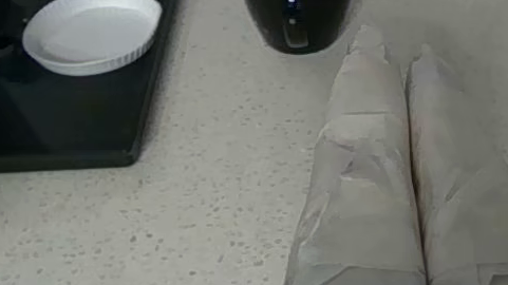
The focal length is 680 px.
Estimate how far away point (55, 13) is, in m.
0.529
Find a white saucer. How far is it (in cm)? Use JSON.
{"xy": [90, 32], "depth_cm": 51.9}
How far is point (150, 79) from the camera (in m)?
0.466
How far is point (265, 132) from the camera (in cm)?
43.8
